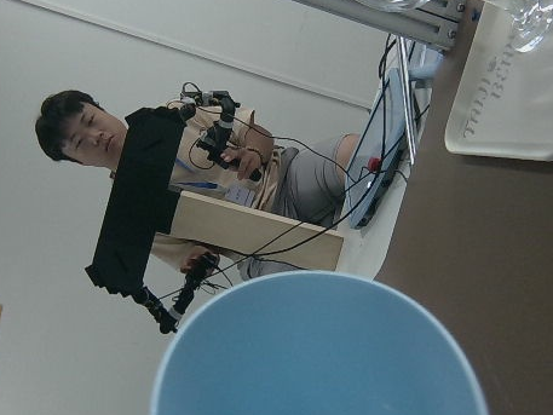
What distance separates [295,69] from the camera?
8.510 ft

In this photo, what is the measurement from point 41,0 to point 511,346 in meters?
2.568

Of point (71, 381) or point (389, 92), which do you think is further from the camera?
point (71, 381)

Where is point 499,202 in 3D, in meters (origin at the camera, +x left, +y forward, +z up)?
(-0.189, 0.481, 0.004)

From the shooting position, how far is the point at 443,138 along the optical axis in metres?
0.630

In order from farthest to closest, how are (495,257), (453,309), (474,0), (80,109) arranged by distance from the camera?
1. (80,109)
2. (474,0)
3. (453,309)
4. (495,257)

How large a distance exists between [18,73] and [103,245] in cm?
157.2

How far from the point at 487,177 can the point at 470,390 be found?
0.366 m

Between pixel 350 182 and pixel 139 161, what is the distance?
1.565 feet

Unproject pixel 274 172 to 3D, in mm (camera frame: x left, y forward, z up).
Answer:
(8, 1760, 110)

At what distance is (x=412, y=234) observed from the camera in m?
0.648

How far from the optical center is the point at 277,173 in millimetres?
1750

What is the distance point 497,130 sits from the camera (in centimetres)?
50.8

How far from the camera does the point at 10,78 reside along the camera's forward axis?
2.465 meters

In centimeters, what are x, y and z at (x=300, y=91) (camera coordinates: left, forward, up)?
(-11.3, 261.0, 54.3)

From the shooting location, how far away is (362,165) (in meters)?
1.224

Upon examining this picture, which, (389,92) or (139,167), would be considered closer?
(389,92)

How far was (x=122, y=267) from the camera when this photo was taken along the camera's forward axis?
128.5 centimetres

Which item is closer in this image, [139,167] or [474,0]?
[474,0]

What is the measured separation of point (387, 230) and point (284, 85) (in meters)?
1.682

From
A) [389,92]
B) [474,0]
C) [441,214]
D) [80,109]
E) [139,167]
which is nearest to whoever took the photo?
[441,214]

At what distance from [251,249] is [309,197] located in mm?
343

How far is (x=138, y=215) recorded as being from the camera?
4.169ft
